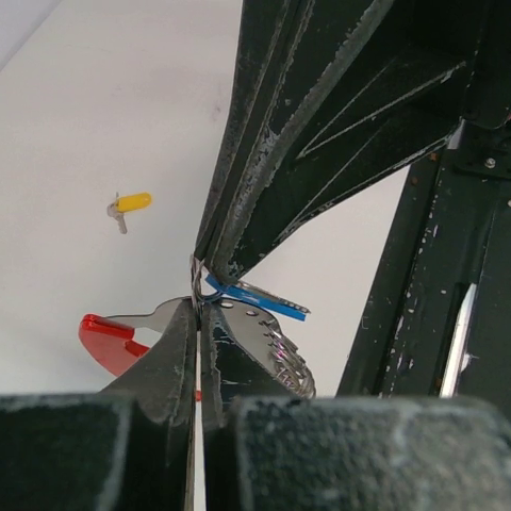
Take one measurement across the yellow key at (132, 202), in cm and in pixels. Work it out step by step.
Physical span ≈ 4.7 cm
Endpoints: (115, 206), (151, 199)
Span in the image = √((151 - 115)² + (206 - 199)²) = 37 px
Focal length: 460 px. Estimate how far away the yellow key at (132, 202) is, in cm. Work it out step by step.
Distance from the camera = focal length · physical span / span in the image = 460 · 4.7 / 37 = 58.4 cm
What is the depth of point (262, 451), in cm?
3.2
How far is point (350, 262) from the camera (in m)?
0.495
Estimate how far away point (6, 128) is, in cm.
72.7
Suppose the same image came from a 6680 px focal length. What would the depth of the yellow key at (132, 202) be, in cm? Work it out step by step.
Distance from the camera = focal length · physical span / span in the image = 6680 · 4.7 / 37 = 848.5 cm
